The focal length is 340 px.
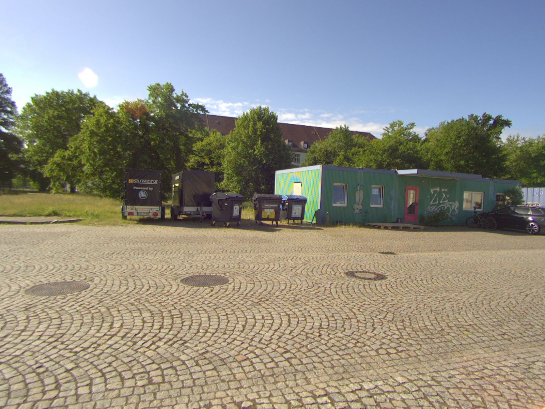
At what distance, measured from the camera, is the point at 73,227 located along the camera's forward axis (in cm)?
1206

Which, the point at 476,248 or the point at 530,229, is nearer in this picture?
the point at 476,248

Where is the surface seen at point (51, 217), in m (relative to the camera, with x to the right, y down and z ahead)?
(-10.06, 0.57, 14.96)

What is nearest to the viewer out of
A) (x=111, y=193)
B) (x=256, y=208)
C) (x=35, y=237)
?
(x=35, y=237)

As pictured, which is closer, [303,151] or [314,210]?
[314,210]

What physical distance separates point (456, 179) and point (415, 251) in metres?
12.8

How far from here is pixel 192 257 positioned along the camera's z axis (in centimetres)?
794

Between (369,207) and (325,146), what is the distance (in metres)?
47.5

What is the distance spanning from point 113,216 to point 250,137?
27.6m

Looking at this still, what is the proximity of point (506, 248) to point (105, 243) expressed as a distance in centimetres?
1324

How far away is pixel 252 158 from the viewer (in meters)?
42.7

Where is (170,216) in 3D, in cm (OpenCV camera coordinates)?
(-536, 59, 1739)

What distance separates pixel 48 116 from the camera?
51.9 m

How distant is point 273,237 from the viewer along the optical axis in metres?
11.8

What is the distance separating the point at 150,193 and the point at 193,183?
2.05m

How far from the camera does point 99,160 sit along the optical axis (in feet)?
104

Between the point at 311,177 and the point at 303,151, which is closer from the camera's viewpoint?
the point at 311,177

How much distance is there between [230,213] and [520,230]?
50.4ft

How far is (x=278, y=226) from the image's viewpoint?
50.0 feet

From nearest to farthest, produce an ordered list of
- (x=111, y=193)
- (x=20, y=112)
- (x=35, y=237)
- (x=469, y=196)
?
(x=35, y=237)
(x=469, y=196)
(x=111, y=193)
(x=20, y=112)

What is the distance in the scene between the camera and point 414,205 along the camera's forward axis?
20054 mm

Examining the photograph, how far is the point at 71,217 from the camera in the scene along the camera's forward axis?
49.0ft

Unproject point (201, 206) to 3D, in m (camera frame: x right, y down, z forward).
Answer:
(-3.47, 0.10, 16.21)
